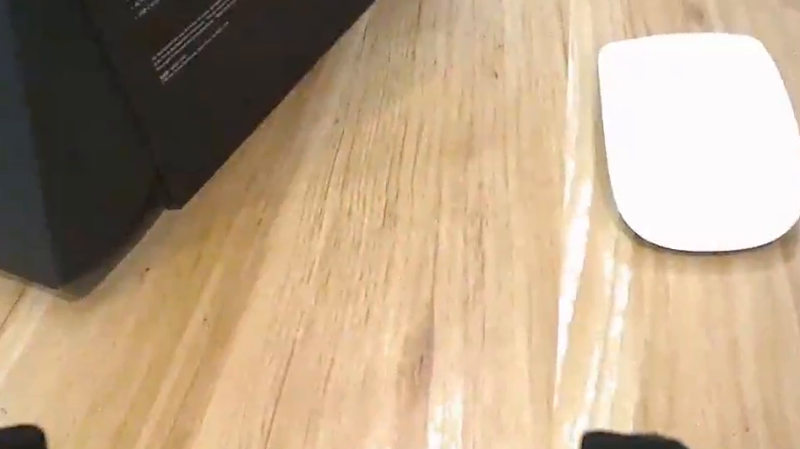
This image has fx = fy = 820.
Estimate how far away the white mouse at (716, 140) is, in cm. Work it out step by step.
Real size ≈ 6.0 cm
Opposite edges: (605, 150), (799, 134)
Size in the image = sqrt((799 - 605)^2 + (150 - 134)^2) = 195 px
Distance = focal length * real size / size in the image = 820 * 6.0 / 195 = 25.2 cm
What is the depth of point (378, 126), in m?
0.32
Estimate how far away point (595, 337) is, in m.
0.22
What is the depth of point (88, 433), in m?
0.24
